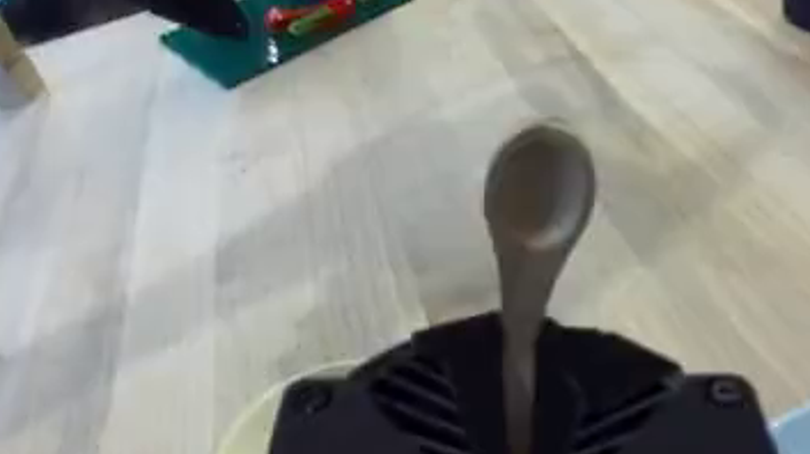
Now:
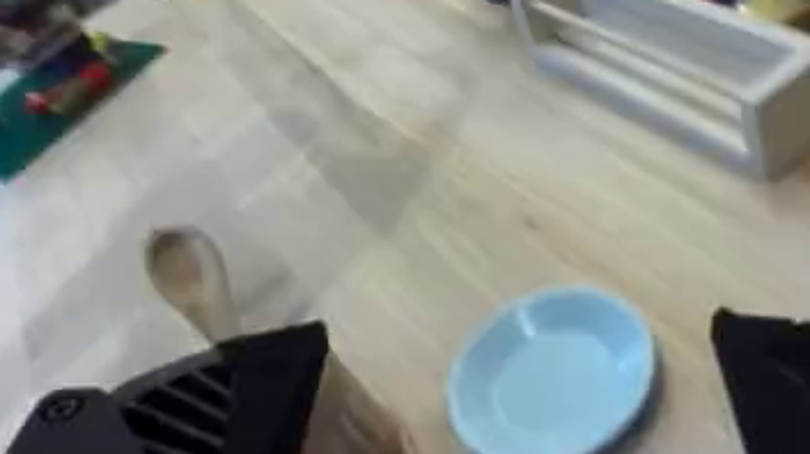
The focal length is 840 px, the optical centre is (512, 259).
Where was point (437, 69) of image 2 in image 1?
[727, 88]
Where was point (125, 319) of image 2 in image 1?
[328, 268]
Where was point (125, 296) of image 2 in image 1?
[331, 244]
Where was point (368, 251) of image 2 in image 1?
[624, 273]
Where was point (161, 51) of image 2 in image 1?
out of view
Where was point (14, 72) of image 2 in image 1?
out of view
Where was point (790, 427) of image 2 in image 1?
on the gripper
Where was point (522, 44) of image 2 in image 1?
out of view
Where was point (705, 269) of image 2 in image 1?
out of view
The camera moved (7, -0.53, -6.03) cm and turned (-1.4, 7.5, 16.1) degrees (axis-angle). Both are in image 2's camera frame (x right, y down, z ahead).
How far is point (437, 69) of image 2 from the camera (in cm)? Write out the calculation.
In image 1: (727, 88)
Lens distortion: small
With the camera's turn undone = (727, 88) rotated by (1.4, -7.5, -16.1) degrees = (558, 33)
Disparity in x = 558 - 437 = 121 px
Pixels from centre = 558 - 512 = 46 px
Depth = (focal length · move right - pixels from centre · move ahead) / disparity = (840 · 7 - 46 · (-6.03)) / 121 = (5880 - (-277.38)) / 121 = 6157.38 / 121 = 50.9 cm
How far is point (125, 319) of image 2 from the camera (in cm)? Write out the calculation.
In image 1: (328, 268)
Lens distortion: small
With the camera's turn undone = (328, 268) rotated by (1.4, -7.5, -16.1) degrees = (218, 316)
Disparity in x = 218 - 125 = 93 px
Pixels from centre = 218 - 512 = -294 px
Depth = (focal length · move right - pixels from centre · move ahead) / disparity = (840 · 7 - (-294) · (-6.03)) / 93 = (5880 - 1772.82) / 93 = 4107.18 / 93 = 44.2 cm
